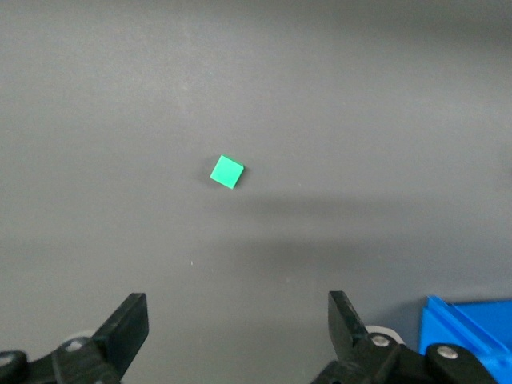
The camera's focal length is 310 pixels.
How far apart are the jaw tips and the green cube? Roughly is fine.
Answer: Approximately 11 inches
